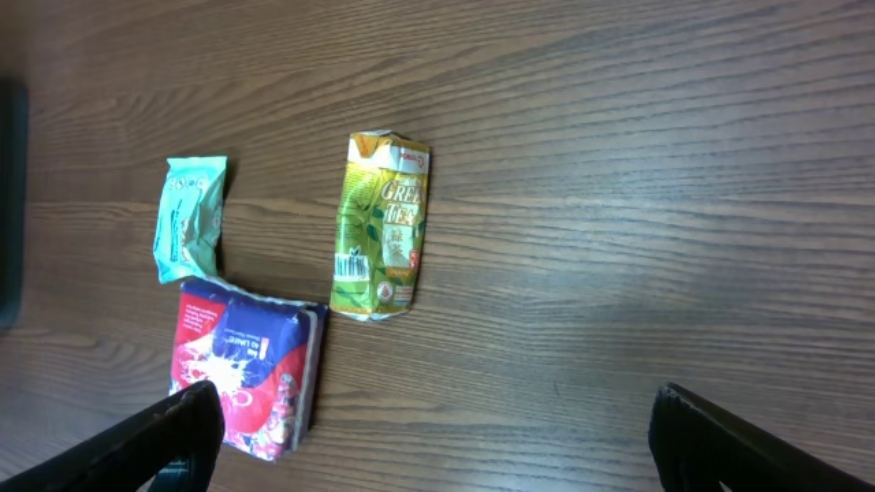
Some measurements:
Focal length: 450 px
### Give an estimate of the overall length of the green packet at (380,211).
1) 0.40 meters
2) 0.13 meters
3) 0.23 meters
2) 0.13 meters

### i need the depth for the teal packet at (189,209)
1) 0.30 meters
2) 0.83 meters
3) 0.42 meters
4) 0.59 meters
3) 0.42 meters

